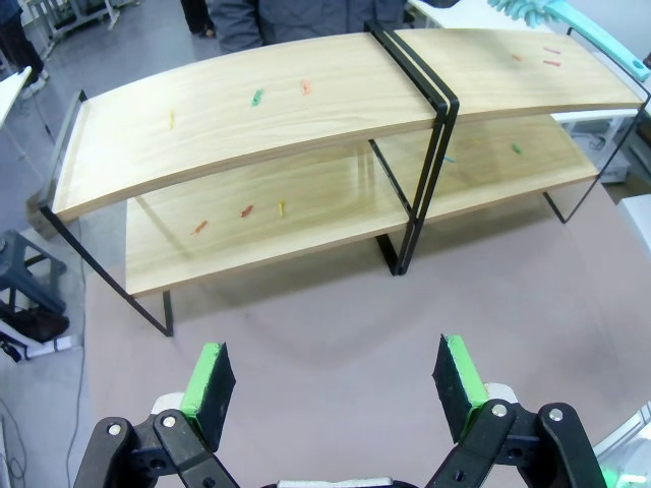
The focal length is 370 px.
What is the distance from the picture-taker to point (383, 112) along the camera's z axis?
0.34m

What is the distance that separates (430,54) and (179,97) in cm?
30.5

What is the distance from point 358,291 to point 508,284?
0.903ft

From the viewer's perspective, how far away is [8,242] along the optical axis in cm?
109.3

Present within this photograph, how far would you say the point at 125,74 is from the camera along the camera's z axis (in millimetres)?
2107

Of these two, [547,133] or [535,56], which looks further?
[547,133]

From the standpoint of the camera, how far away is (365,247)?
65.8cm

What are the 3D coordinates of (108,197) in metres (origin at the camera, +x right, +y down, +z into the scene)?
(-0.206, -0.049, 0.307)

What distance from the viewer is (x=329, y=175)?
1.771ft

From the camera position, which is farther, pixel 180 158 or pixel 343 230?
pixel 343 230

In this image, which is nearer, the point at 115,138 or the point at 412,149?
the point at 115,138

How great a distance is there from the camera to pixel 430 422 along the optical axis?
1.653ft

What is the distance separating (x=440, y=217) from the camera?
50.2 centimetres

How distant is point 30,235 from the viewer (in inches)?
57.96

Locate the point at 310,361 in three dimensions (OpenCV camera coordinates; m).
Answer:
(-0.023, 0.174, 0.558)

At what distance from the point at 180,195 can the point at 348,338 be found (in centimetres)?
34.3

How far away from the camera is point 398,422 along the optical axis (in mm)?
507

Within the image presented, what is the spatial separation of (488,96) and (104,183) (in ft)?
1.35

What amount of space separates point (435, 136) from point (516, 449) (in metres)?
0.33

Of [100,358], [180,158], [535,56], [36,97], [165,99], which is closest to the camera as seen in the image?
[180,158]

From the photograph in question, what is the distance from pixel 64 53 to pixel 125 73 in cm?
129.8

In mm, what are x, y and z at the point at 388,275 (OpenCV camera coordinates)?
(107, 44, 629)

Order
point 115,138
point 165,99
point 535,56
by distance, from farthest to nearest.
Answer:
point 535,56 → point 165,99 → point 115,138
